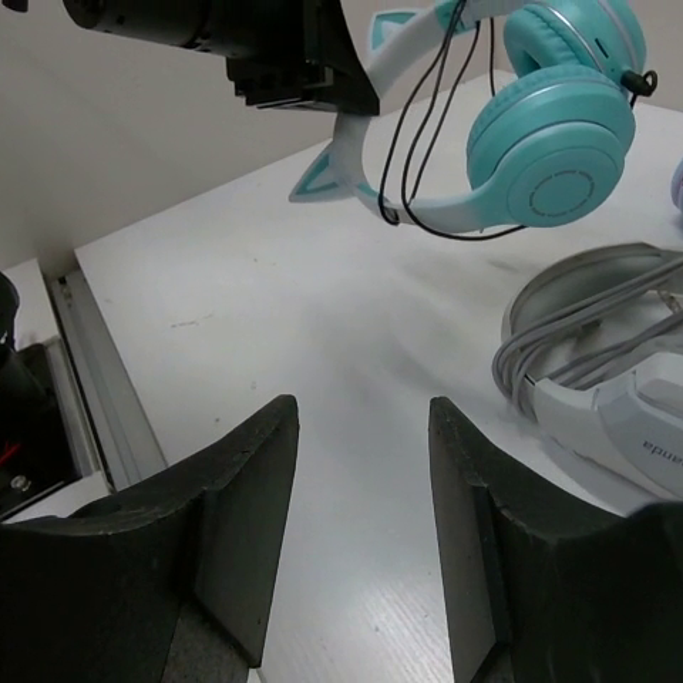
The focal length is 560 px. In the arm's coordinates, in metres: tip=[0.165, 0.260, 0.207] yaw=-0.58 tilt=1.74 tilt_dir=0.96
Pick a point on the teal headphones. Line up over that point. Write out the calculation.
Teal headphones: pixel (548, 143)
Where the gripper would land: (446, 676)
Offset right in the image ≈ 0.085 m
Offset up in the image ≈ 0.167 m
Image right, in the arm's axes = (cos(yaw), sin(yaw)) = (cos(-0.58), sin(-0.58)) = (0.836, -0.548)
Image up, in the arm's axes = (-sin(yaw), cos(yaw)) = (0.548, 0.836)
Move = offset right * image right + offset up * image up = 0.085 * (0.836, -0.548) + 0.167 * (0.548, 0.836) = (0.163, 0.093) m
Target = tip + move = (0.165, 0.260) + (0.163, 0.093) = (0.328, 0.353) m
Length of the move = sqrt(0.163^2 + 0.093^2) = 0.188 m
Already lined up (within 0.02 m)? 0.188 >= 0.02, so no
